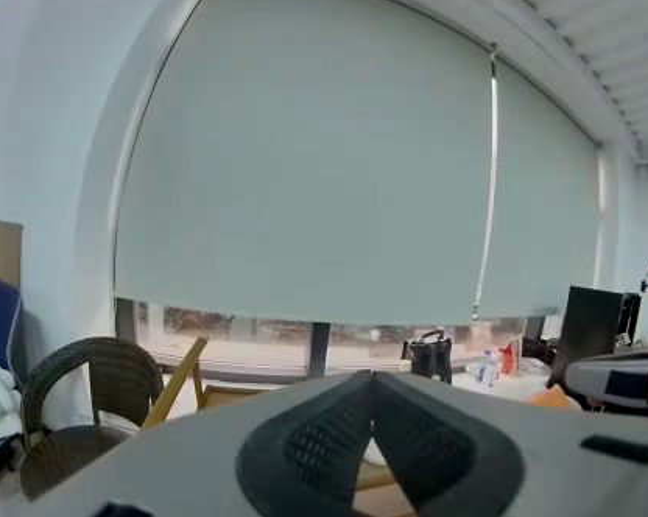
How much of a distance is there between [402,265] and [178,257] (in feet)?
3.084

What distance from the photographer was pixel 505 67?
1.068m

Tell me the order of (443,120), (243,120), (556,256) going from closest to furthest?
(243,120)
(443,120)
(556,256)

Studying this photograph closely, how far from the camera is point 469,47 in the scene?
1009mm

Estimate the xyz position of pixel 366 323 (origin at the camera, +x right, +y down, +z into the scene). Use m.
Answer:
(0.186, 0.291, 1.018)

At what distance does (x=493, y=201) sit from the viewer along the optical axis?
3.610 feet

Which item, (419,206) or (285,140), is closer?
(285,140)

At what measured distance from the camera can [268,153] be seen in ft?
2.962

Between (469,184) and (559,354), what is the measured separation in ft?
4.271

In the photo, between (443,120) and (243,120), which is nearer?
(243,120)

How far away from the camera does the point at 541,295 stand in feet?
4.107

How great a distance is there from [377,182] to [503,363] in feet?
4.559

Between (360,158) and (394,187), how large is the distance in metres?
0.202

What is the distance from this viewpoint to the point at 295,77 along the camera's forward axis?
2.917 ft

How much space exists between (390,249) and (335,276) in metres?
0.271

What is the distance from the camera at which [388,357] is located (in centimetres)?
135.0

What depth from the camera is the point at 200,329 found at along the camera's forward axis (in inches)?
47.79

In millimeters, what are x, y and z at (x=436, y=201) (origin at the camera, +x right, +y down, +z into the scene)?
(540, -280, 1033)

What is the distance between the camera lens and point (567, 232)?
4.203 feet

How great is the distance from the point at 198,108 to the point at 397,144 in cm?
87.7

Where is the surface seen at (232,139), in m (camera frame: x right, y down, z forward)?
(-0.375, -0.469, 0.877)

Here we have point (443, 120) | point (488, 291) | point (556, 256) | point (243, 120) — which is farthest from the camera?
point (556, 256)

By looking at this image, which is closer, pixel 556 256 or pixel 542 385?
pixel 542 385
